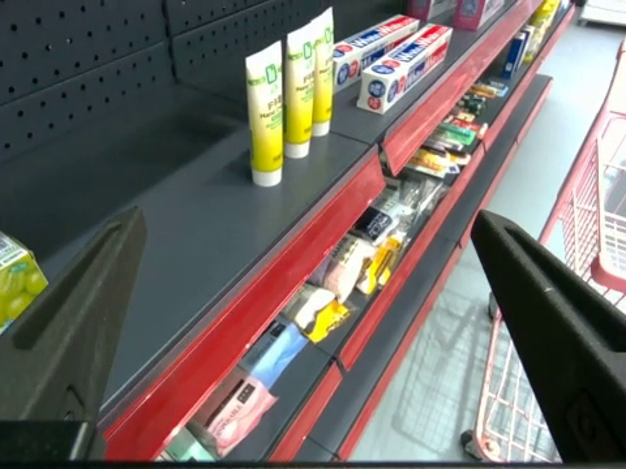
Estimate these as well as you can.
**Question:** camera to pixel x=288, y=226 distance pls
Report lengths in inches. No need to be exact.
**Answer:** Approximately 14 inches

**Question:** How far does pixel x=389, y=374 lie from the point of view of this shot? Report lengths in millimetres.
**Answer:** Approximately 1197 millimetres

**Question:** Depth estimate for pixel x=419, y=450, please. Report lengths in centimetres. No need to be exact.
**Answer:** Approximately 118 centimetres

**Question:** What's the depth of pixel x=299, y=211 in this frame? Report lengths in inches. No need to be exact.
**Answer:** Approximately 15 inches

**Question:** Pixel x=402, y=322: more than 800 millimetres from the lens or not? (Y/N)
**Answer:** Y

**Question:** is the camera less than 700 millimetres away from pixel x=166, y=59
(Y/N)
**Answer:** Y

